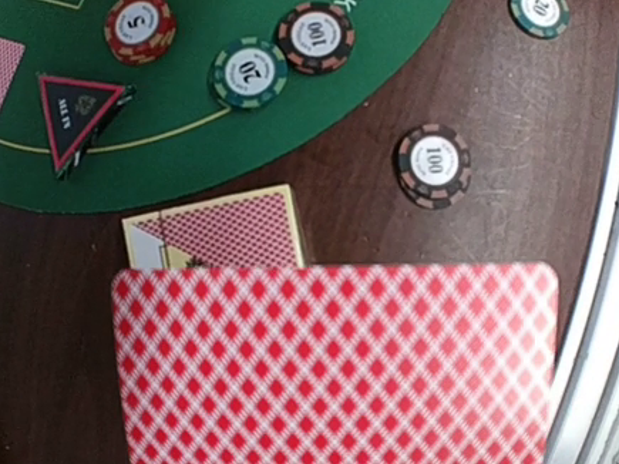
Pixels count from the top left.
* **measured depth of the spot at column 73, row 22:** 10.1 inches
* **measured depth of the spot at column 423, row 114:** 9.9 inches
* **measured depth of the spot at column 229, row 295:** 2.4 inches
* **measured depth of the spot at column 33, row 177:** 10.2 inches
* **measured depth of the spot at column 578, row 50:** 9.8 inches
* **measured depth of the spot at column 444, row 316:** 2.4 inches
